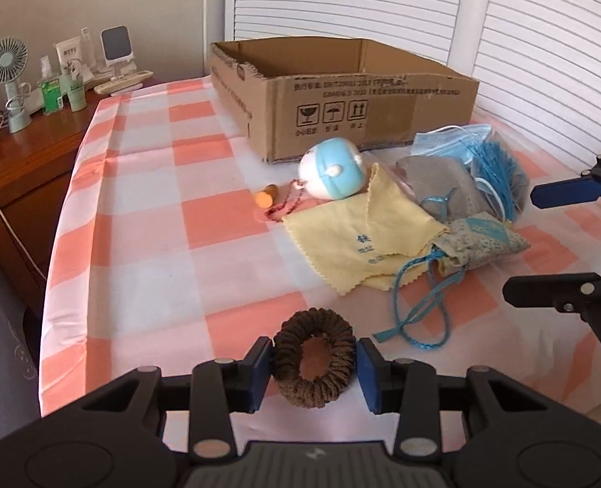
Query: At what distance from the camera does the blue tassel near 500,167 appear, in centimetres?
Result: about 26.3 cm
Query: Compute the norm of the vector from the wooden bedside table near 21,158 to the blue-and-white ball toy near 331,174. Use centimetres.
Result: about 54.3 cm
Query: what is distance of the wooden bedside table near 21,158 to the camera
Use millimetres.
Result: about 442 mm
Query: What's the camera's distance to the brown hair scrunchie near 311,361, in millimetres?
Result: about 154 mm
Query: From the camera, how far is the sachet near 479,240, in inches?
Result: about 7.8 in
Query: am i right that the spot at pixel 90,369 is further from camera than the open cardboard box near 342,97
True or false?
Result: false
